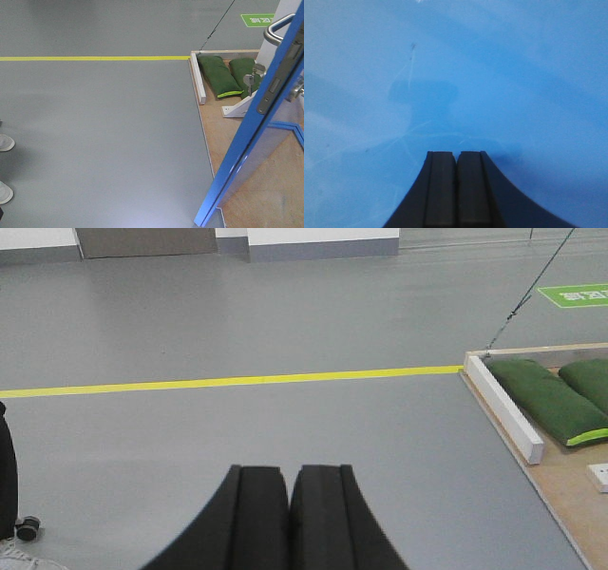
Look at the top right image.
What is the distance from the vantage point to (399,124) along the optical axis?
0.141 m

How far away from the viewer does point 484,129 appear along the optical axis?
142mm

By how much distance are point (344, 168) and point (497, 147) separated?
0.304 feet

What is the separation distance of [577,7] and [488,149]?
10.2 cm

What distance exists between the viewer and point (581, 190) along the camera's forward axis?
0.469 feet

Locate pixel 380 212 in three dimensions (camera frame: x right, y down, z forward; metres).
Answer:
(-0.045, 0.064, 0.140)

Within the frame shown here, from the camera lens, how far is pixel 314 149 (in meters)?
0.139

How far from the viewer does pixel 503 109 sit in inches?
5.61

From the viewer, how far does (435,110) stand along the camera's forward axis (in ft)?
0.463

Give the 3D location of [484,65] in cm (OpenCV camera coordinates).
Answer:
(1.8, -2.5, 14.3)

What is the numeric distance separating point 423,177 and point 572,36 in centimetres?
12.1

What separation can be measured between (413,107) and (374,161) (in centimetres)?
3.9

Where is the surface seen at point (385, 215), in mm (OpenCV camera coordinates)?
(-42, 66, 140)

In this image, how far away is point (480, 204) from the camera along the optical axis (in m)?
0.078

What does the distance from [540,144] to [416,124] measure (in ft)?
0.250

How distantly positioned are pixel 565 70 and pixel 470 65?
0.191ft

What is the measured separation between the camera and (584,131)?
0.144m

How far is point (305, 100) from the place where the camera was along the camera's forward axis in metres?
0.171
